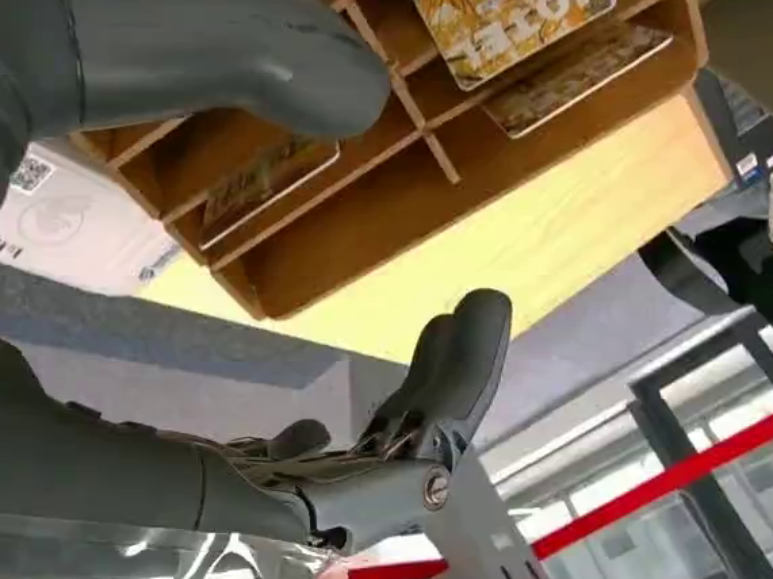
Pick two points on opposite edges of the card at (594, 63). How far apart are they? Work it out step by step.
True size ~ 6.3 cm
Opposite edges: (496, 123), (650, 30)
Apparent size = sqrt((650 - 496)**2 + (123 - 30)**2) = 180 px
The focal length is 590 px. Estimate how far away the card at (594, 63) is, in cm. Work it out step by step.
Depth = focal length * true size / apparent size = 590 * 6.3 / 180 = 20.6 cm
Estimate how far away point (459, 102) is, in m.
0.210
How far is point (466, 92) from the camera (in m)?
0.210
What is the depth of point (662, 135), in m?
0.461
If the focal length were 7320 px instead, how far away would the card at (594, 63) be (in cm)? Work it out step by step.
Depth = focal length * true size / apparent size = 7320 * 6.3 / 180 = 256.2 cm
